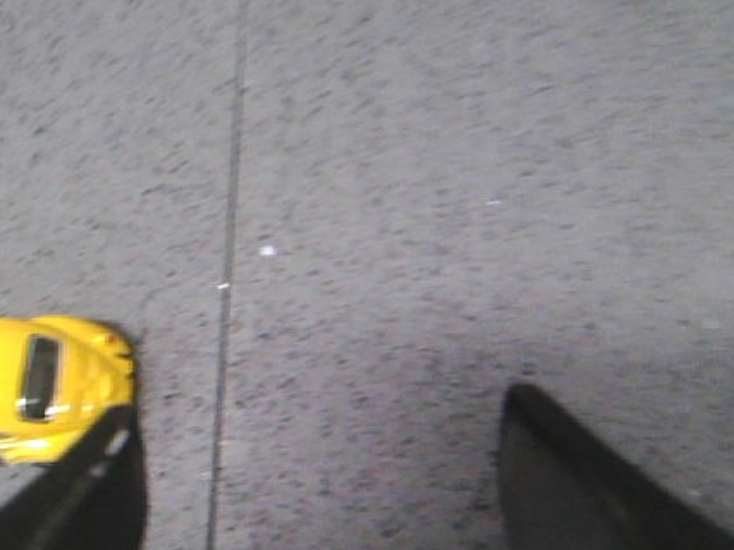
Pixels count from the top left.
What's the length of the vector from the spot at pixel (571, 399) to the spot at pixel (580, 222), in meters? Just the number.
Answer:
0.063
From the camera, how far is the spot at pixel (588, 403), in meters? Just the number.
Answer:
0.282
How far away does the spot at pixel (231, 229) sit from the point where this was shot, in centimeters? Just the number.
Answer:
30.2
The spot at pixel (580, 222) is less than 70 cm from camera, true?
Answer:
Yes.
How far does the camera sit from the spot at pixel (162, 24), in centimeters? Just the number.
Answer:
33.2
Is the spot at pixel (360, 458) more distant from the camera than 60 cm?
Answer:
No.
